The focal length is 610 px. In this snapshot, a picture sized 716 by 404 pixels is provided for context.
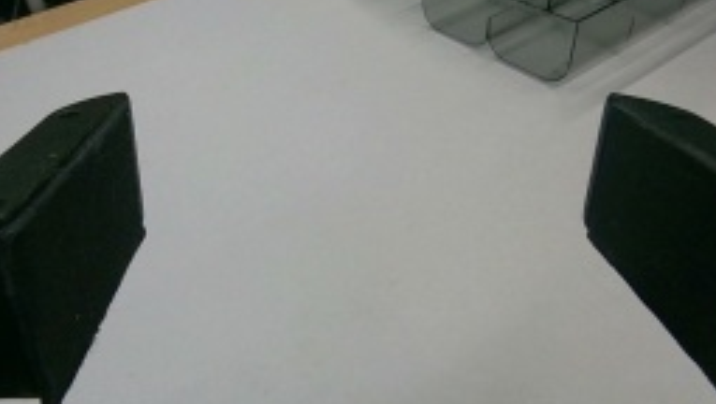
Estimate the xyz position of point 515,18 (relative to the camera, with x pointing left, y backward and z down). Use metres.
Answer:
(-0.095, -0.368, -0.112)

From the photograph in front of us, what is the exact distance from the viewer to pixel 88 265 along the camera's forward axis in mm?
85

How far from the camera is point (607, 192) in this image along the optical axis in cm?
10.5

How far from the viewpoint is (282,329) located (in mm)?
251

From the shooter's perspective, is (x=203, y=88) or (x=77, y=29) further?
(x=77, y=29)

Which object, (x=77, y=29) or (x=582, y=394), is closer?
(x=582, y=394)

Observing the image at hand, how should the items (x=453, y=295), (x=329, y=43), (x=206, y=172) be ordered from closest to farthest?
(x=453, y=295) < (x=206, y=172) < (x=329, y=43)

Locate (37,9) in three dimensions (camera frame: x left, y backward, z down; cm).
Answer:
(89.5, -161.2, -53.7)

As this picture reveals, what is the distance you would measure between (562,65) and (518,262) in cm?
14.7

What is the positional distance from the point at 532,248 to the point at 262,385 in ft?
0.430

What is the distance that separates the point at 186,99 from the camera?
38.2 centimetres

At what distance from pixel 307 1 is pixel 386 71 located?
128 mm

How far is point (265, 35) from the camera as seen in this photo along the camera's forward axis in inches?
17.31

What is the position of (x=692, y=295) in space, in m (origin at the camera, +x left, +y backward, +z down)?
(-0.046, -0.088, 0.013)

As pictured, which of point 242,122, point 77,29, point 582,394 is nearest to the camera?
point 582,394

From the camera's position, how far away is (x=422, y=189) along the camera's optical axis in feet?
1.016

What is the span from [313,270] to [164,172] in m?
0.113

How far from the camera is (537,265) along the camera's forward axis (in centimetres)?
27.0

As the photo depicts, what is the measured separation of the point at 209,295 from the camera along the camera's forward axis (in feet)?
0.872

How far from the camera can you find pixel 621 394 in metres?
0.226

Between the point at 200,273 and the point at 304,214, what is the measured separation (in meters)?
0.058

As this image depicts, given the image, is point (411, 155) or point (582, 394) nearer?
point (582, 394)

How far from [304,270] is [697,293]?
7.89 inches
